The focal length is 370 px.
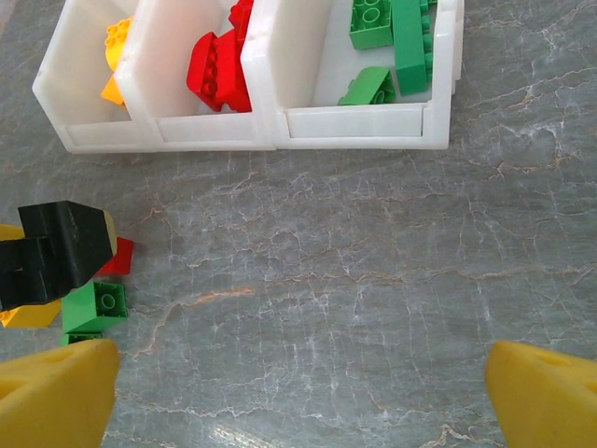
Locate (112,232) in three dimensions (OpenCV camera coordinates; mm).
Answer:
(-147, 9, 281)

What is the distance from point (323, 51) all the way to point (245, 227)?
0.16 metres

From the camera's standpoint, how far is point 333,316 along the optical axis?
24.8 cm

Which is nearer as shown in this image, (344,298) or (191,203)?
(344,298)

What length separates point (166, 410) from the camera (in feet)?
0.91

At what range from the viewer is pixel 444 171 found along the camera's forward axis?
24.6cm

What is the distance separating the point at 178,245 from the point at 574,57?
32.2cm

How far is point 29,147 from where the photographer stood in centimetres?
45.6

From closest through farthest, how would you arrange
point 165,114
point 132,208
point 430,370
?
point 430,370 → point 165,114 → point 132,208

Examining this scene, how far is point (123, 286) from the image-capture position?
32.4 cm

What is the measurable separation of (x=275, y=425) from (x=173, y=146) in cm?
23.1

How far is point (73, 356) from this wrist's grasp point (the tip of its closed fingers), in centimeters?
5.3

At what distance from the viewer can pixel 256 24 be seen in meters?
0.24

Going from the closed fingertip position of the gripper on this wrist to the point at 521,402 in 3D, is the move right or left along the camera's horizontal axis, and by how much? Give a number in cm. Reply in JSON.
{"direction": "right", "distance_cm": 4.8}

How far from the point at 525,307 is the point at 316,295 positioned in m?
0.13

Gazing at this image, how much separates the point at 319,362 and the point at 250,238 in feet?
0.35

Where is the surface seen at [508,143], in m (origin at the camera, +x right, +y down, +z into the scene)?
(0.134, -0.050, 0.235)

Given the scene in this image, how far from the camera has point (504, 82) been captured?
0.812 ft

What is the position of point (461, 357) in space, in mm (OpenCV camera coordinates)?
(93, 80, 212)

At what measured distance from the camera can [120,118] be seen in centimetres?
39.5

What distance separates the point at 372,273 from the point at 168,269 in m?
0.18

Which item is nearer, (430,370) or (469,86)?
(430,370)

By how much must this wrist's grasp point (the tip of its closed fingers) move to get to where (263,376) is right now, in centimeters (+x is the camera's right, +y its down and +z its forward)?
(-2.8, 7.4, 16.1)

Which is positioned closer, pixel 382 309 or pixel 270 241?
pixel 382 309

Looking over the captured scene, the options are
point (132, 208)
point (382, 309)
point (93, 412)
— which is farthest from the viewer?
point (132, 208)

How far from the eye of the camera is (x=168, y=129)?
30.2 cm

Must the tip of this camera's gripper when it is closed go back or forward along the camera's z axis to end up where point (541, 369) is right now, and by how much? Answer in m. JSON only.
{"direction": "back", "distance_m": 0.019}
